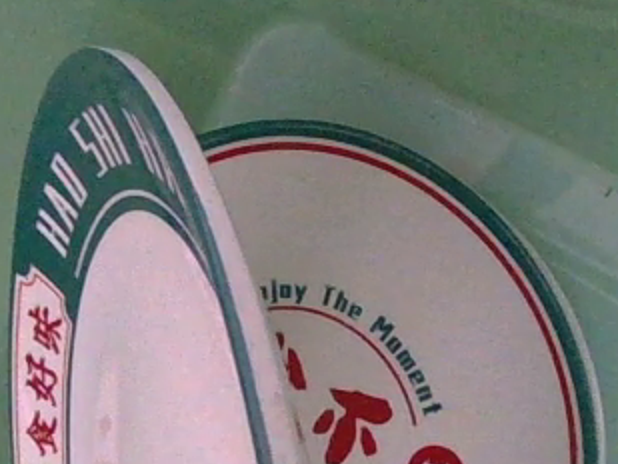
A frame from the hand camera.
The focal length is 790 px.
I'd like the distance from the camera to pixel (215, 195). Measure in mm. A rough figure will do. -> 82 millimeters
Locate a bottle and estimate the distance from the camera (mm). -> not in view
